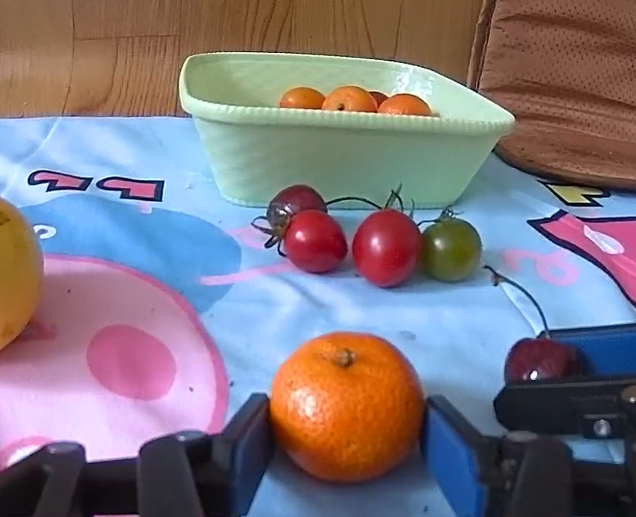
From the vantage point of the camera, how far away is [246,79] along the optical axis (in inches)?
15.59

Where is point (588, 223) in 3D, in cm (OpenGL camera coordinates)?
(15.8, 2.1, -31.4)

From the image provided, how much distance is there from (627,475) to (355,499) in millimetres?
80

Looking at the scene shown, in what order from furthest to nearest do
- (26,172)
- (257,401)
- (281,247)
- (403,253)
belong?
(26,172), (281,247), (403,253), (257,401)

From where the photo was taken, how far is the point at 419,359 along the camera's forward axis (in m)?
0.20

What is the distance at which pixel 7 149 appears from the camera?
330mm

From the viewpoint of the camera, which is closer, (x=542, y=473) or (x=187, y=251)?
(x=542, y=473)

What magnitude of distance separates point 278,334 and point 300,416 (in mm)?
71

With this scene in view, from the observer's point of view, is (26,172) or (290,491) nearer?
(290,491)

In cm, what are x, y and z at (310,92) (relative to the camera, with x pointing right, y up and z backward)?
(-0.6, 11.3, -38.5)

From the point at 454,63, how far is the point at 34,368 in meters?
0.42

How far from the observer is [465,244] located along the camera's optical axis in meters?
0.23

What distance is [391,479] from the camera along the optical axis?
0.501 feet

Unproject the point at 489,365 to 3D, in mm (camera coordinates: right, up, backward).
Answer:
(61, -38, -198)

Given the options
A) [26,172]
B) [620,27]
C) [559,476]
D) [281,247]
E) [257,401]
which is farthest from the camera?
[620,27]

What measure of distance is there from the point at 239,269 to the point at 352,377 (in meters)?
0.11

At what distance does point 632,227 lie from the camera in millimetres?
316

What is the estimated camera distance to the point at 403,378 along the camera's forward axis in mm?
141

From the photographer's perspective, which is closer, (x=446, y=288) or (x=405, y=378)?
(x=405, y=378)

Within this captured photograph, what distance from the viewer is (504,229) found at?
0.29m

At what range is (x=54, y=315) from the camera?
19.9cm

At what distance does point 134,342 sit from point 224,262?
0.198 ft

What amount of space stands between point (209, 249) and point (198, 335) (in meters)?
0.06
